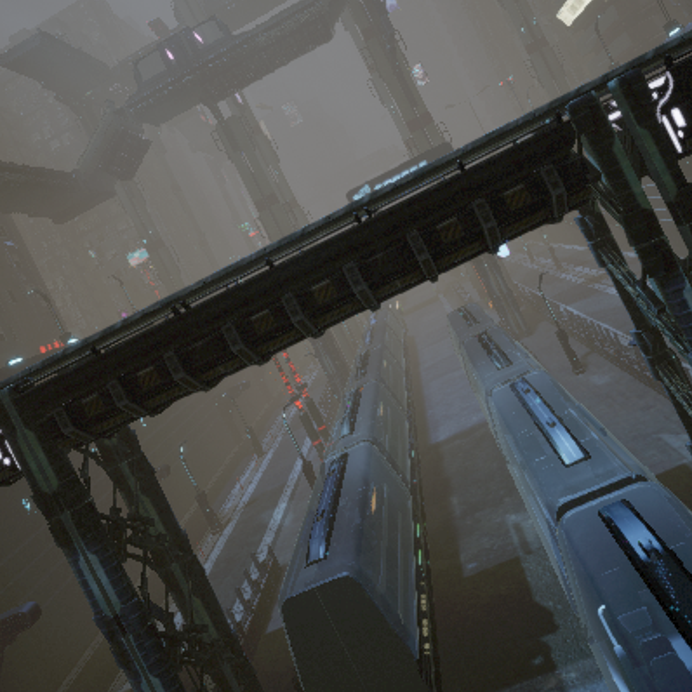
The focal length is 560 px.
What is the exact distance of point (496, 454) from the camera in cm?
2923

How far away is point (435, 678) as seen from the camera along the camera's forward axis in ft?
50.5

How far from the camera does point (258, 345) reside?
11.6 metres

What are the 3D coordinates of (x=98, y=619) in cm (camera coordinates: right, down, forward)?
(-542, 582, 1309)

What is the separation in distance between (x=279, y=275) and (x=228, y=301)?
3.66 feet

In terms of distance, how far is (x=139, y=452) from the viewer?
15.0 meters

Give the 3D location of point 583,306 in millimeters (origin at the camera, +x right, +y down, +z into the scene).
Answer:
(17345, -3149, 41105)

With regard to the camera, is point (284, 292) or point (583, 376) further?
point (583, 376)

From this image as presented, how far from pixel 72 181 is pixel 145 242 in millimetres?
17647

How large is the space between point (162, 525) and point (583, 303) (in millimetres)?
35672

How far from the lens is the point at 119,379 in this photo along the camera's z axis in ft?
37.4

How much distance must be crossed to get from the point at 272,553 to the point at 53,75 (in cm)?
5315

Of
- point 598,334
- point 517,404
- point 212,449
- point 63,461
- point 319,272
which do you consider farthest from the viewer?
point 212,449

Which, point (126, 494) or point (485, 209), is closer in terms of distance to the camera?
point (485, 209)

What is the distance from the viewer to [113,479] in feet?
49.9

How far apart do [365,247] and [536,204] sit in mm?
3286

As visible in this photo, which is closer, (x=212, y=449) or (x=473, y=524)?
(x=473, y=524)

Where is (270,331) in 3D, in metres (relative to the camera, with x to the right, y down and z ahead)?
(-1.53, -0.37, 11.20)

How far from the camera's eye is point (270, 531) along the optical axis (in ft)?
102

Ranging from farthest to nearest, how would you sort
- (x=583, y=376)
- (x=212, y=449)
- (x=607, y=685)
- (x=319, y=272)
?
(x=212, y=449) → (x=583, y=376) → (x=607, y=685) → (x=319, y=272)

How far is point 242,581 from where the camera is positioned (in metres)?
27.3

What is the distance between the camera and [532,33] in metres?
53.6

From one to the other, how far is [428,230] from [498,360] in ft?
40.0
